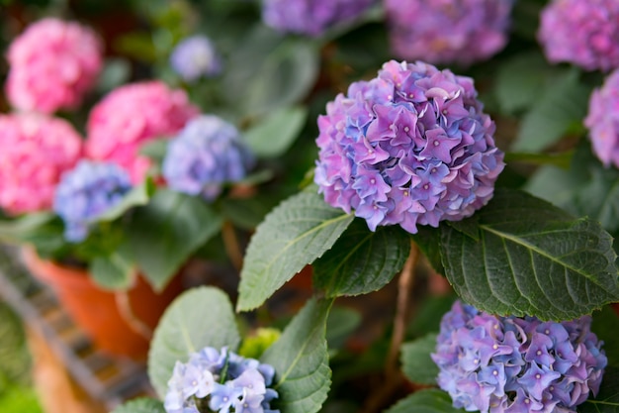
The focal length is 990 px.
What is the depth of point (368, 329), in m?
1.32
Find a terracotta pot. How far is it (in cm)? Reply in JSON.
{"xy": [105, 305], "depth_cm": 122.0}
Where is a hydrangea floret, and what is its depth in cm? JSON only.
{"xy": [407, 148], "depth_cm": 77.2}
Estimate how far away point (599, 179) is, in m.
0.99
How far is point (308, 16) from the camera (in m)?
1.28
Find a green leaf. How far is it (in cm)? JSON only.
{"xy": [288, 245], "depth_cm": 81.5}
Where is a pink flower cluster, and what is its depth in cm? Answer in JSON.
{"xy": [135, 123], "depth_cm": 120.7}
